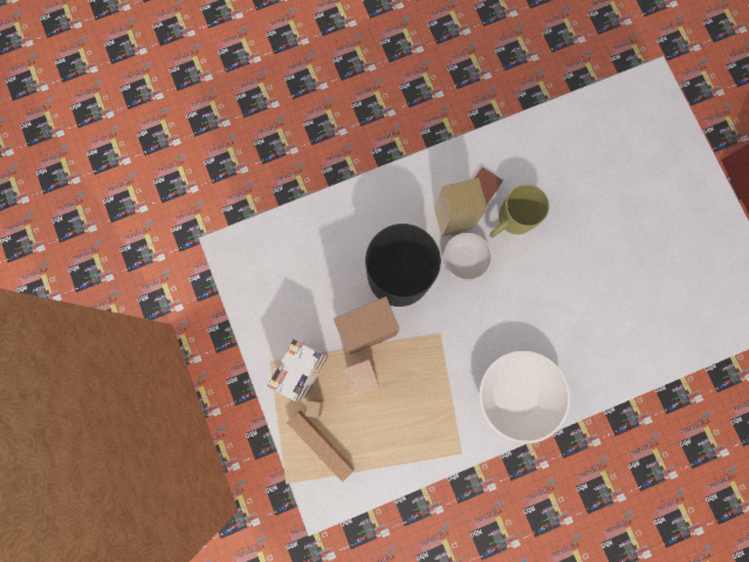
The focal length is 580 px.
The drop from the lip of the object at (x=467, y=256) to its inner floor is 3.3 cm.
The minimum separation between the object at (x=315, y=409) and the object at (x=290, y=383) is 1.2 cm.
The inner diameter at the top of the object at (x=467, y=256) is 8.4 cm.
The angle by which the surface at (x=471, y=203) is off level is 0°.
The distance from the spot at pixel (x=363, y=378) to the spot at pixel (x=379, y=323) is 10.0 cm.
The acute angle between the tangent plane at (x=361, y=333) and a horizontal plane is 0°.
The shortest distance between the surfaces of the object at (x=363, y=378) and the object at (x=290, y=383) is 4.2 cm.
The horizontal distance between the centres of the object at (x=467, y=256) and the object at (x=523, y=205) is 13.1 cm.
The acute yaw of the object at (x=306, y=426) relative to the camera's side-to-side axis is 46°.
